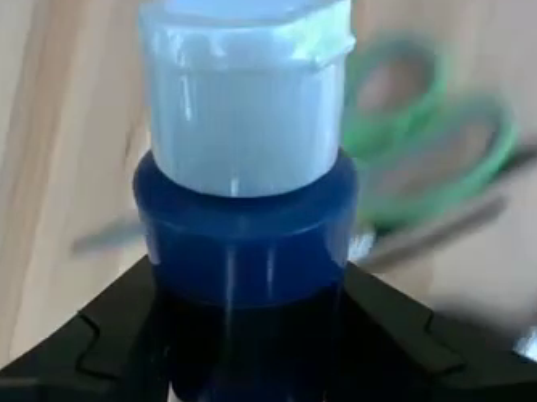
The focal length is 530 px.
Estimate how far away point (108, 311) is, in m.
0.08
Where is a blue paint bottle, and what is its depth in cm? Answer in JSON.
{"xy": [246, 174], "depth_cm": 6.2}
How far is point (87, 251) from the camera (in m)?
0.24
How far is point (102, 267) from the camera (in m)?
0.24
